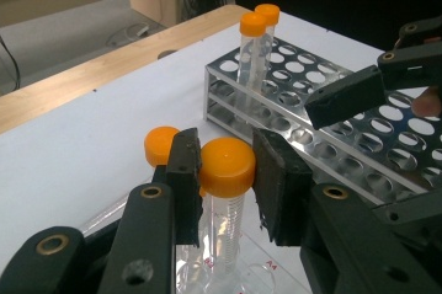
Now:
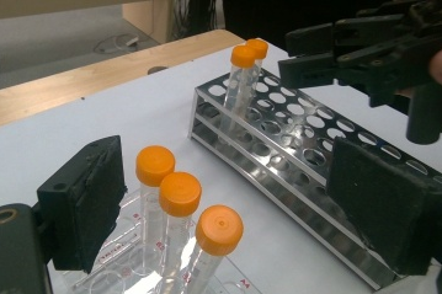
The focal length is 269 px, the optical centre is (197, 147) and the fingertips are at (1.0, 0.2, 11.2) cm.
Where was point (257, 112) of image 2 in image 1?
[274, 85]
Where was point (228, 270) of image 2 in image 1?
[253, 251]
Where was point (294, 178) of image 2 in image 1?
[320, 152]
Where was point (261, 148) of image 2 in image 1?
[281, 122]
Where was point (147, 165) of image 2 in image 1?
[156, 147]
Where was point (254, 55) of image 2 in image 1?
[265, 22]
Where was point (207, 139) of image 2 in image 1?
[224, 119]
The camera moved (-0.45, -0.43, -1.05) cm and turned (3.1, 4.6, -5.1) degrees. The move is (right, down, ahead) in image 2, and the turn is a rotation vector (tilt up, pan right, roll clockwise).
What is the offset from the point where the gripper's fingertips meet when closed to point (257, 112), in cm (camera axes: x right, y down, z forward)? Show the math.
Same point in image 1: (274, 85)
Lens distortion: small
Corrected for the turn = (274, 85) rotated by (-3.1, -4.6, 5.1) degrees = (255, 107)
Parallax in y = 107 − 112 = -5 px, too small to triangulate
Depth by eye ≈ 26.4 cm
Right of the camera = (x − centre x) × depth ÷ focal length = (257 − 197) × 26.4 ÷ 269 = 5.9 cm
Down from the camera = (y − centre y) × depth ÷ focal length = (112 − 147) × 26.4 ÷ 269 = -3.4 cm
From the fingertips = (right, down, depth) − fingertips = (5.9, -3.4, 26.4) − (1.0, 0.2, 11.2) = (4.9, -3.6, 15.2) cm
Between the fingers? no
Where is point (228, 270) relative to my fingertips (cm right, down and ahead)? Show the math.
Same point in image 1: (253, 251)
Lens distortion: small
Corrected for the turn = (253, 251) rotated by (-3.1, -4.6, 5.1) degrees = (222, 270)
Parallax in x = 222 − 228 = -6 px, too small to triangulate
Depth by eye ≈ 15.9 cm
Right of the camera = (x − centre x) × depth ÷ focal length = (228 − 197) × 15.9 ÷ 269 = 1.8 cm
Down from the camera = (y − centre y) × depth ÷ focal length = (270 − 147) × 15.9 ÷ 269 = 7.3 cm
From the fingertips = (right, down, depth) − fingertips = (1.8, 7.3, 15.9) − (1.0, 0.2, 11.2) = (0.8, 7.1, 4.7) cm
Between the fingers? no
